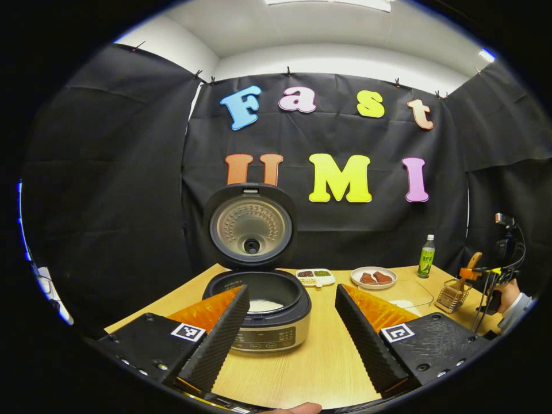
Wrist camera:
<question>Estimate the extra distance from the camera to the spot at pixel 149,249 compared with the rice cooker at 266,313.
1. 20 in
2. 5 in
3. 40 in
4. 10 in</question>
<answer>1. 20 in</answer>
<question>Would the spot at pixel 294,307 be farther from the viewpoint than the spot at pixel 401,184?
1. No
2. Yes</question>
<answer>1. No</answer>
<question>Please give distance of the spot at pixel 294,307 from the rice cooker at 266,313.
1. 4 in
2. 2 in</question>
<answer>2. 2 in</answer>
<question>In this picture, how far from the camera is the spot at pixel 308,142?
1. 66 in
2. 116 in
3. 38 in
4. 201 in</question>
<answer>3. 38 in</answer>
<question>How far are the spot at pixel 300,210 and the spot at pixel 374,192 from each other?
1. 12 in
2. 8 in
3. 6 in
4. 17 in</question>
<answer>4. 17 in</answer>
